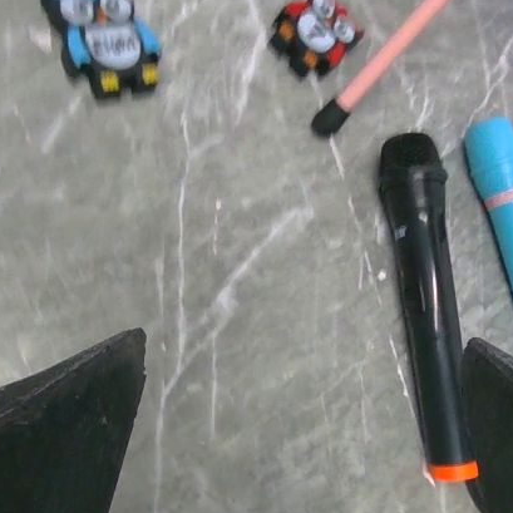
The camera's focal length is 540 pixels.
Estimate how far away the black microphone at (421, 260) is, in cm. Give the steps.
True span: about 24.0 cm
Edge pixels: (408, 133), (444, 481)
Apparent span = sqrt((444 - 408)^2 + (481 - 133)^2) = 350 px
Depth = focal length * true span / apparent span = 540 * 24.0 / 350 = 37.0 cm
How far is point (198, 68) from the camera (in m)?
0.357
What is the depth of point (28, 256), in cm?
28.2
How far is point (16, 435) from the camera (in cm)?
8.7
